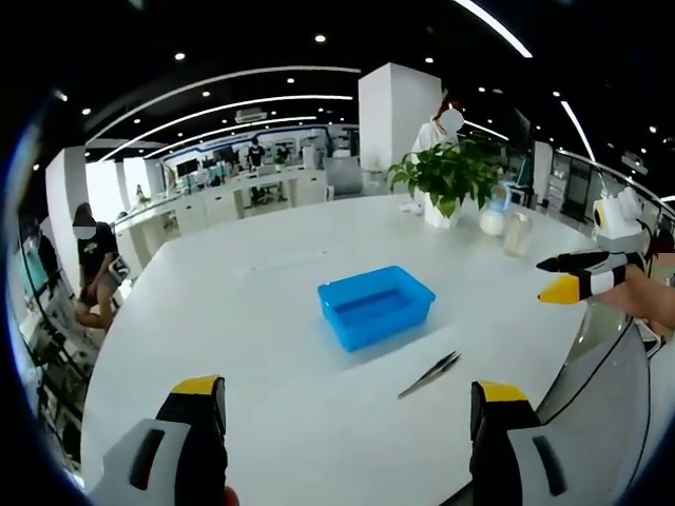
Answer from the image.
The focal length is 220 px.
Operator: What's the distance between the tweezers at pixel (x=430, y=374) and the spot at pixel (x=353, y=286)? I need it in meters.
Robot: ~0.207 metres.
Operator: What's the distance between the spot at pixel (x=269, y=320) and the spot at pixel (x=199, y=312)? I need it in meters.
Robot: ~0.177 metres.
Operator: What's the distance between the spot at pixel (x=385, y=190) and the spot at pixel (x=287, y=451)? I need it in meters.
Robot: ~2.683 metres.
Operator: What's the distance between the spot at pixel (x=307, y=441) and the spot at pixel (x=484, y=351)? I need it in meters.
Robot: ~0.292 metres.
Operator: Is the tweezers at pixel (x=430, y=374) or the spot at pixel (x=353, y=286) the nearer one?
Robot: The tweezers at pixel (x=430, y=374).
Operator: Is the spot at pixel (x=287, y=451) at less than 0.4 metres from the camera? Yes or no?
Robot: Yes.
